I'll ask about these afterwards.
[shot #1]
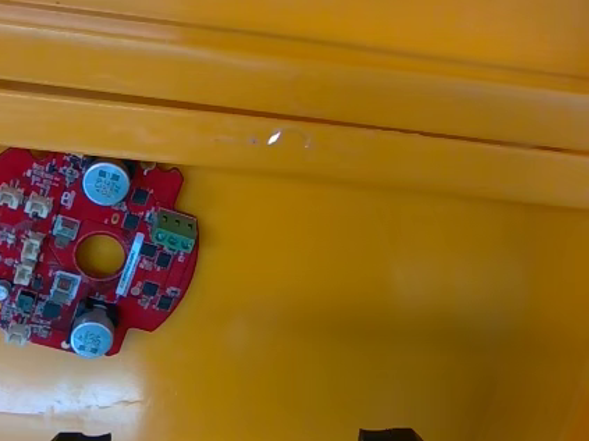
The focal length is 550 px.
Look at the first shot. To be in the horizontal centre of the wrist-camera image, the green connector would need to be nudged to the right.
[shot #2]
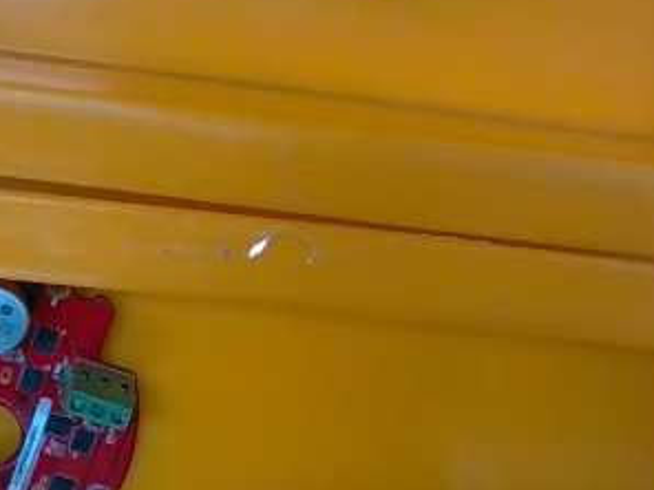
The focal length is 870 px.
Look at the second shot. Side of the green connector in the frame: left.
